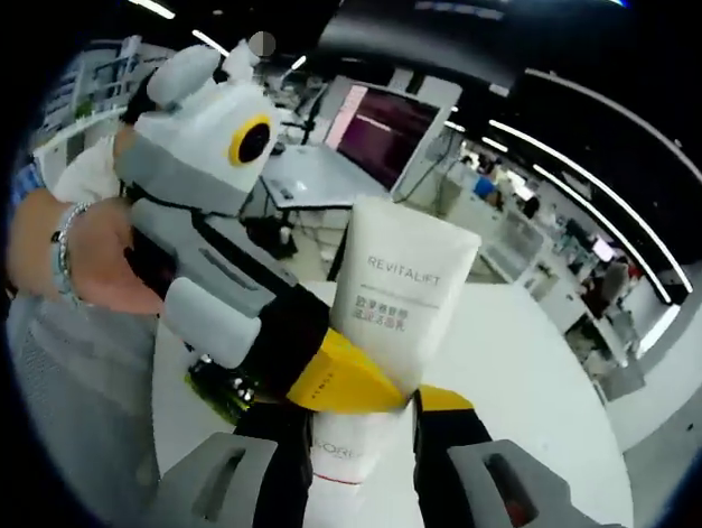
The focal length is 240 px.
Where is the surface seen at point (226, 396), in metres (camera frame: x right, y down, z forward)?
(-0.149, 0.152, 0.220)

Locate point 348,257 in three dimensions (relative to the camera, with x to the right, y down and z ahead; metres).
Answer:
(-0.001, -0.003, 0.090)

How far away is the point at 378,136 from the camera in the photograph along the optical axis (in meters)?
0.503

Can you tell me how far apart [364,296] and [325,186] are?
1.356 feet

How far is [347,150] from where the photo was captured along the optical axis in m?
0.587

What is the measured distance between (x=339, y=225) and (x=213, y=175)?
2067 mm

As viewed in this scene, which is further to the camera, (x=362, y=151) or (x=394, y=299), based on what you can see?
(x=362, y=151)

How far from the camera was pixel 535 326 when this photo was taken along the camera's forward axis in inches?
24.01

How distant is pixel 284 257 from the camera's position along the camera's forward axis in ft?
5.223

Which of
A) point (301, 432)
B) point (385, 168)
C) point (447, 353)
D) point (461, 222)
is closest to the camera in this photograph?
point (301, 432)

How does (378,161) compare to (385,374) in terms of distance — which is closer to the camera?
(385,374)

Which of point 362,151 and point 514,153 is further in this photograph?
point 514,153

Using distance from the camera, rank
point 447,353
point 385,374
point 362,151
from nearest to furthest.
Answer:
point 385,374 < point 447,353 < point 362,151

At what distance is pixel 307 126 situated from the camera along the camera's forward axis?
1.152 metres

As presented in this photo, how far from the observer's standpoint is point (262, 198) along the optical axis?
1.577m

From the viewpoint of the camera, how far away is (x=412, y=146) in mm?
436

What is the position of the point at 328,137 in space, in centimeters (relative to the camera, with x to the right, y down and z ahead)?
(-7.3, -38.6, 65.0)

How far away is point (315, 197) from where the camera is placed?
1.366 ft

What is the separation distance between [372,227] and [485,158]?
4796mm

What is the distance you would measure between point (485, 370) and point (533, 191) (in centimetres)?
484.7

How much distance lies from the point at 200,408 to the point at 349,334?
0.246 m

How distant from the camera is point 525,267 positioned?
143.9cm
